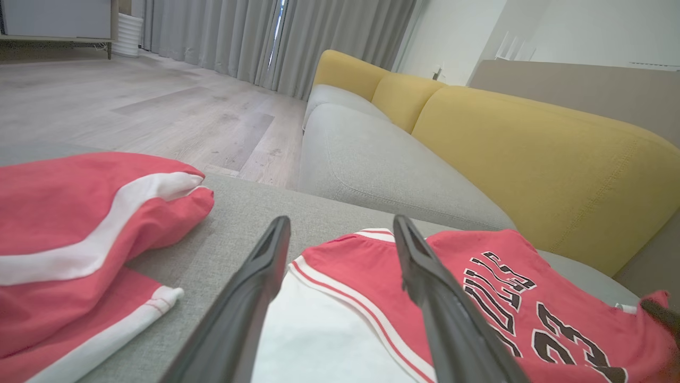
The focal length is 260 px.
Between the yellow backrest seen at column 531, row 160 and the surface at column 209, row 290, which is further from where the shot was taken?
the yellow backrest seen at column 531, row 160
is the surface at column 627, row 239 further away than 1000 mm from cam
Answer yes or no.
no
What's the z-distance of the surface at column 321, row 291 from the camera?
205 mm
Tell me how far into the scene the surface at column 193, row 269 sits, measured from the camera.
189 mm
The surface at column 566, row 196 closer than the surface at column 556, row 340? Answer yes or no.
no
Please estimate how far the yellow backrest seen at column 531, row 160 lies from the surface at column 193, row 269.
905 mm
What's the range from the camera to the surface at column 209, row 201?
224 mm
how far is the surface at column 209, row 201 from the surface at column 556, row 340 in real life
346 mm
